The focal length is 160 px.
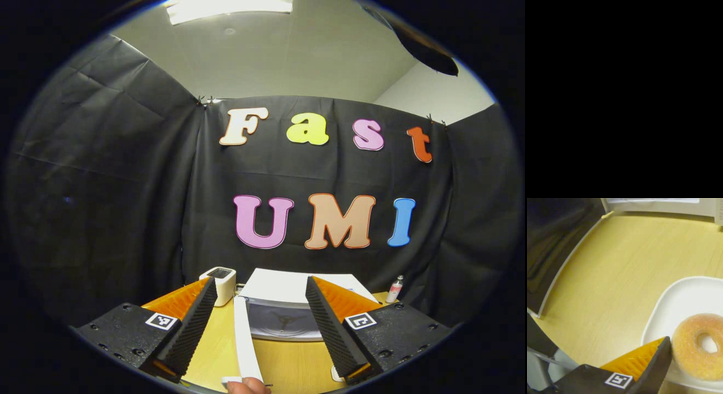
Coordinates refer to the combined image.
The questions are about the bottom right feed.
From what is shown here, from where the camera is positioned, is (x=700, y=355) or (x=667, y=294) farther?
(x=667, y=294)

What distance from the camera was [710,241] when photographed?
231 millimetres

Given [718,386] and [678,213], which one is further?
[678,213]

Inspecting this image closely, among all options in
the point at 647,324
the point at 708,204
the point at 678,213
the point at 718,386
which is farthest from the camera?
the point at 678,213

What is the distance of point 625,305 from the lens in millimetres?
236

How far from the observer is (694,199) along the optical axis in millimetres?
251

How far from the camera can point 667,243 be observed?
10.62 inches

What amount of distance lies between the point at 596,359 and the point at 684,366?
12.9cm

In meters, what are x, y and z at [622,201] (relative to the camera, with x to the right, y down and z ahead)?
(-0.037, -0.263, 0.360)

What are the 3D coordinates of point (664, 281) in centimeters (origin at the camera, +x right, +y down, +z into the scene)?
(5.8, -2.3, 22.6)

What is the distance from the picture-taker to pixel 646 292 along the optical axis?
9.10 inches

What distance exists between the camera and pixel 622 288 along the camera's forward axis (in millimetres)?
256

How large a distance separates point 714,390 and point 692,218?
356 mm

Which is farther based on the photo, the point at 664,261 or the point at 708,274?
the point at 664,261

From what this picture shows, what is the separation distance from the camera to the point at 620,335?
0.702 feet

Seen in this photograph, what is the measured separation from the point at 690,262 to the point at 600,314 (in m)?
0.167

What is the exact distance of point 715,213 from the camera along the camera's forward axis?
206 mm

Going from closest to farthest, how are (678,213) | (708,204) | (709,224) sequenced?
(708,204), (709,224), (678,213)

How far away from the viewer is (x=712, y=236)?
23.6cm

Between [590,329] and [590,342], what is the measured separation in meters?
0.023

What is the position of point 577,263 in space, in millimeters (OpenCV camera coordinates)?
(-116, -73, 353)

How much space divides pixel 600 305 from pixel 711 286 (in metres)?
0.172

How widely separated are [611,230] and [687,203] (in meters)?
0.198
